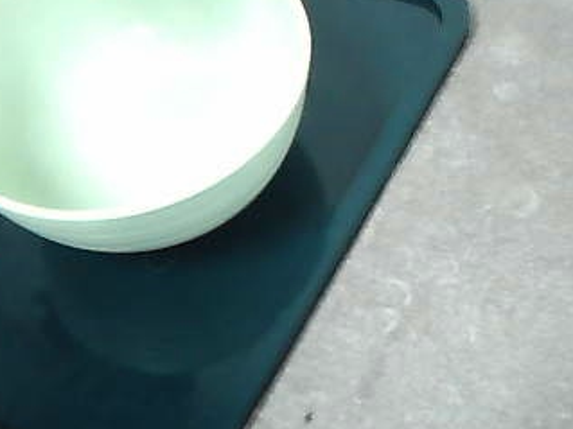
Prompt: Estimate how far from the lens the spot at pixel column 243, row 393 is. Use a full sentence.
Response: The z-distance from the camera to the spot at pixel column 243, row 393 is 27.1cm.

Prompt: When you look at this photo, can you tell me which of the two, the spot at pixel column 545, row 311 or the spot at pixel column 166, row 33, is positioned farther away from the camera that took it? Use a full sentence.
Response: Ranking the spot at pixel column 545, row 311 and the spot at pixel column 166, row 33 by depth, the farther comes out as the spot at pixel column 166, row 33.

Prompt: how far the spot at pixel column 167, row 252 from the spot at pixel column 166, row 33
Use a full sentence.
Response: As the crow flies, the spot at pixel column 167, row 252 to the spot at pixel column 166, row 33 is 9.1cm.

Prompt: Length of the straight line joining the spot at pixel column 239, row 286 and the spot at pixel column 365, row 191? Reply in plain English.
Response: Straight-line distance, the spot at pixel column 239, row 286 to the spot at pixel column 365, row 191: 6.1cm.

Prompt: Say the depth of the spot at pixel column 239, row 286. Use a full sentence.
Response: The distance from the camera to the spot at pixel column 239, row 286 is 29.9cm.

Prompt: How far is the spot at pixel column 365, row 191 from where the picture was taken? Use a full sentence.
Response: The camera is separated from the spot at pixel column 365, row 191 by 31.3cm.

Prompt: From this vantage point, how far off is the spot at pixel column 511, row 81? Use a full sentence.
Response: From where the picture was taken, the spot at pixel column 511, row 81 is about 34.3cm away.

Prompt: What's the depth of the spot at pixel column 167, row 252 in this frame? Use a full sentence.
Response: The camera depth at the spot at pixel column 167, row 252 is 31.2cm.

